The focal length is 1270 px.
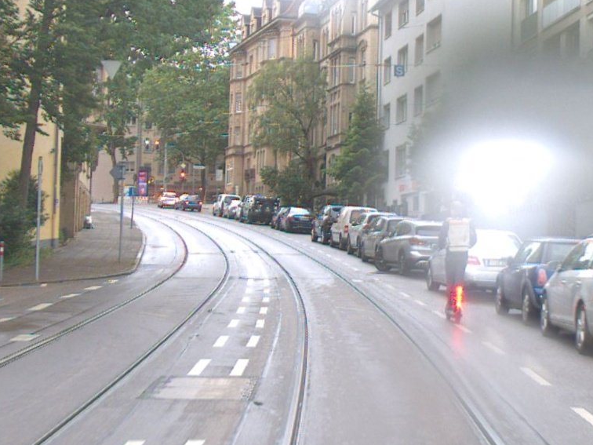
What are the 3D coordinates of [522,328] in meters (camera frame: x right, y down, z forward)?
(3.53, 1.58, 19.55)

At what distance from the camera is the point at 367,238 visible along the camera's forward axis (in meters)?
45.3

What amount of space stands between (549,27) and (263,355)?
40178mm

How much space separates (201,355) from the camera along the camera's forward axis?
14.7 m

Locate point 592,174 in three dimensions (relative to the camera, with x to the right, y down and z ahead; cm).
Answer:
(804, -124, 3390)

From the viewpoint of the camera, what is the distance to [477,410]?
1039 centimetres

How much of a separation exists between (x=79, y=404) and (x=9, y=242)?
27.6m

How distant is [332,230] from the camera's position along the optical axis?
5933 cm

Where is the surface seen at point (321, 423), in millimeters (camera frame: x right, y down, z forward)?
(193, 1456, 9666)

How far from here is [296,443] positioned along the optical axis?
873cm

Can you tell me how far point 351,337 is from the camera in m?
17.3

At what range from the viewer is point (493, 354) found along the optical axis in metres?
15.2

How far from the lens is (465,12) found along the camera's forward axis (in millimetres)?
65849

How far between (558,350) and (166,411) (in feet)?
24.0

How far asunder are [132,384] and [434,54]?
189ft

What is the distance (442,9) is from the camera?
66.4m
